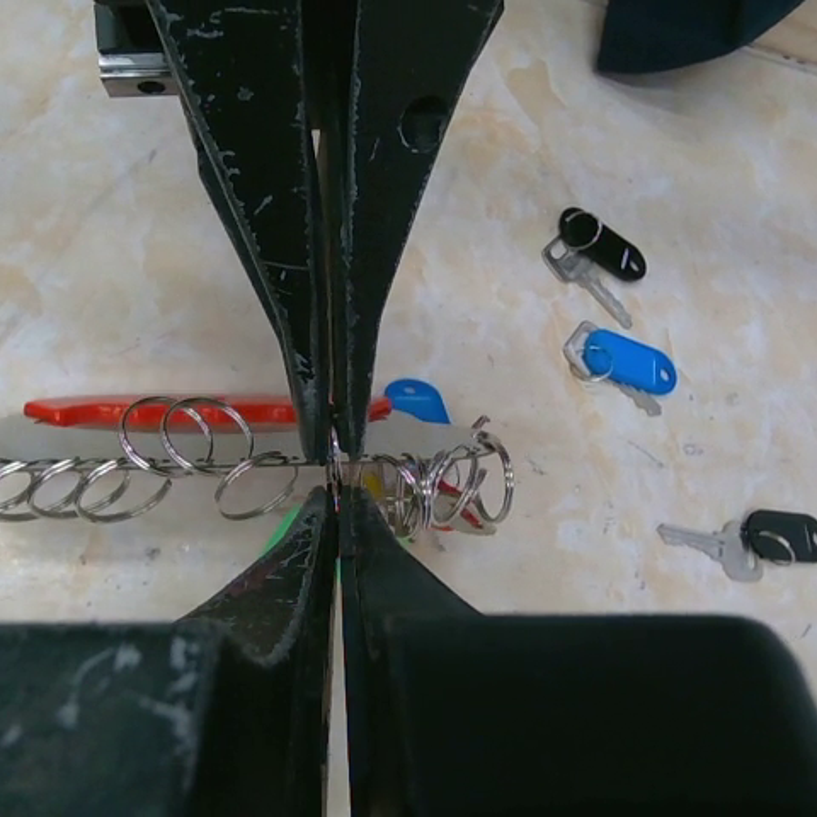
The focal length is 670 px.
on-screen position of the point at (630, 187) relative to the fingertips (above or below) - Above.
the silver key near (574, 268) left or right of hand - Right.
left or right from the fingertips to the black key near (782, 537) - Right.
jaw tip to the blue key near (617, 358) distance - 186 millimeters.
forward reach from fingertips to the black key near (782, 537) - 63 millimeters.
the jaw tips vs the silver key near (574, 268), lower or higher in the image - Lower.
